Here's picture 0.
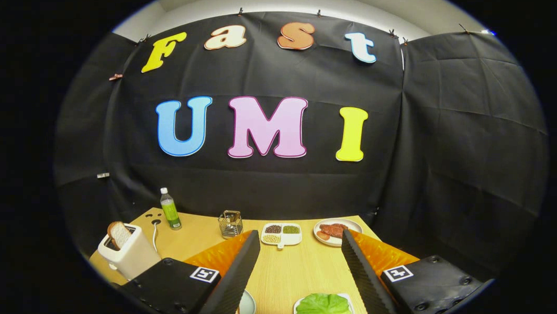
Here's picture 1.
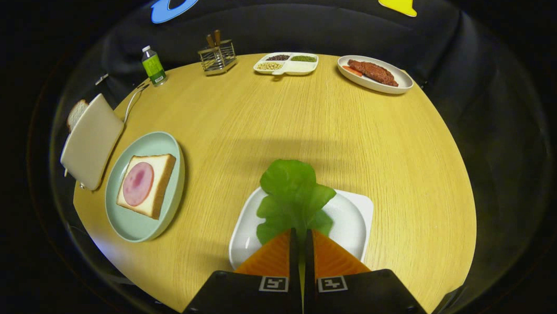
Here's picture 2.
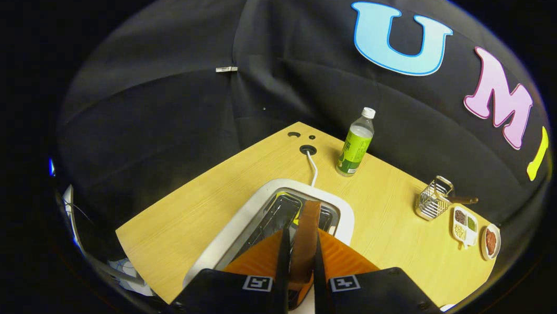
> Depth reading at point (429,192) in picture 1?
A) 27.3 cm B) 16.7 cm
B)
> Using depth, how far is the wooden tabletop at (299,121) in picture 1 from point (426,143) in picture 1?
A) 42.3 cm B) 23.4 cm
B)
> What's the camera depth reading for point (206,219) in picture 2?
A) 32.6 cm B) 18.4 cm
A)
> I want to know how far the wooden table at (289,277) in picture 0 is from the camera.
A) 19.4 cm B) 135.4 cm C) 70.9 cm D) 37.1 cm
D)
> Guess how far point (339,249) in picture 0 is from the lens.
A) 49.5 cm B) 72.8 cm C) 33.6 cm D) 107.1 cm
A)
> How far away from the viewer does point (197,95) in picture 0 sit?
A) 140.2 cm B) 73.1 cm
B)
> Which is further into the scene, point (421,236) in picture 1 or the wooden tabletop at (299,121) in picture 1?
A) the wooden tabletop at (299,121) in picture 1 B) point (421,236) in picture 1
A)
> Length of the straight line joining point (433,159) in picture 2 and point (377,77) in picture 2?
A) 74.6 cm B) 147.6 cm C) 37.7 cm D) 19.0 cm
C)
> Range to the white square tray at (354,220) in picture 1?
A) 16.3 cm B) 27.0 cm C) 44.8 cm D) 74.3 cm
A)
